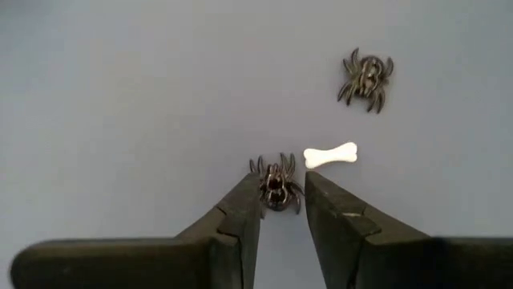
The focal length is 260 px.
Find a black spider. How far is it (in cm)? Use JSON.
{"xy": [275, 182], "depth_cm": 12.5}
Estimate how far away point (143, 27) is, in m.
0.140
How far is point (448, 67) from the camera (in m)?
0.130
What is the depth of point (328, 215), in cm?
7.8
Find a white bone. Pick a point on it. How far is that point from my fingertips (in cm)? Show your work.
Where the fingertips would meet: pixel (281, 188), depth ≈ 10.9 cm
White bone: pixel (330, 155), depth ≈ 12.6 cm
Ahead = object depth - fingertip depth = 12.6 - 10.9 = 1.7 cm
Right of the fingertips ≈ 2.6 cm
Down from the fingertips ≈ -1.3 cm
Distance = sqrt(ahead^2 + right^2 + down^2) = sqrt(1.7^2 + 2.6^2 + (-1.3)^2) = 3.4 cm
